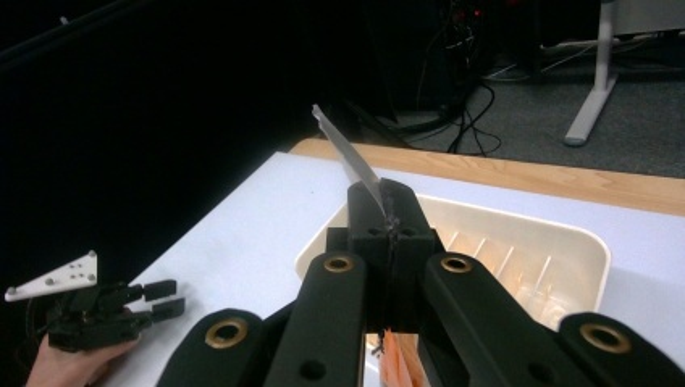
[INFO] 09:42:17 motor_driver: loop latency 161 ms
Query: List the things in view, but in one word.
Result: Gripper, tray, table, hand, cables
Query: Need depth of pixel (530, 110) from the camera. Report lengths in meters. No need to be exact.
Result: around 1.57 meters
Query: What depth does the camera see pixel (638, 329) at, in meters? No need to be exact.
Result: around 0.28 meters
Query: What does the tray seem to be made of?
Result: Plastic
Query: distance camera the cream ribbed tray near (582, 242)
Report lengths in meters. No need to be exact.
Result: around 0.26 meters
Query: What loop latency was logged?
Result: The logged loop latency was 161 ms.
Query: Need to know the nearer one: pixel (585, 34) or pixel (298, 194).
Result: pixel (298, 194)
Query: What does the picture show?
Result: A black gripper holds something thin and pale above a light-coloured tray on a table, with a hand and another black device at the left.
